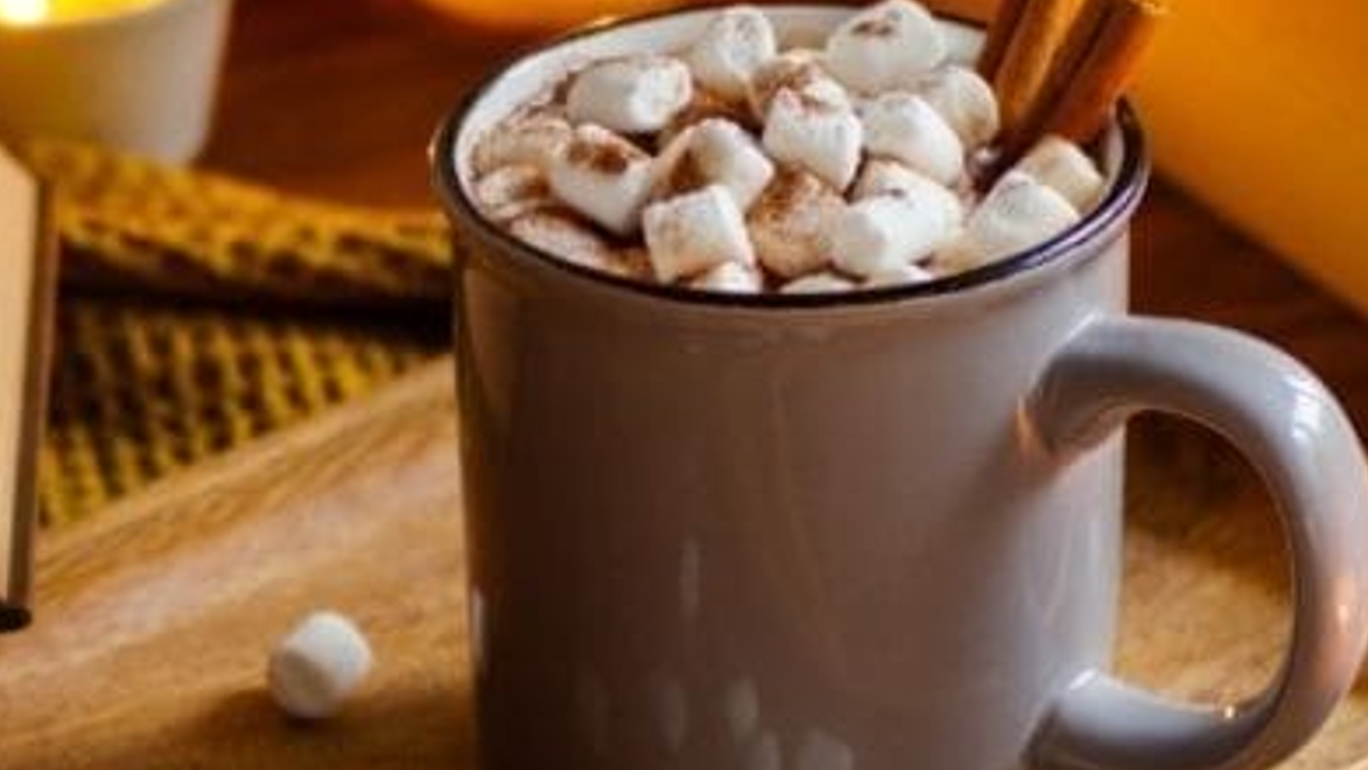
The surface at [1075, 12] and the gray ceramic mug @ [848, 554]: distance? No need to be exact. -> 82 mm
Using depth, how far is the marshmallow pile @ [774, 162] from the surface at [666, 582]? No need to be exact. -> 56 mm
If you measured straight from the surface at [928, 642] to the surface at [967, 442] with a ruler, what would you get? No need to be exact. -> 30 mm
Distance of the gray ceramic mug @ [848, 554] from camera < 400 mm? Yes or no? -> no
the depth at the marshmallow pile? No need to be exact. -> 891 mm
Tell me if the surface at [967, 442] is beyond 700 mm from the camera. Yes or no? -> yes
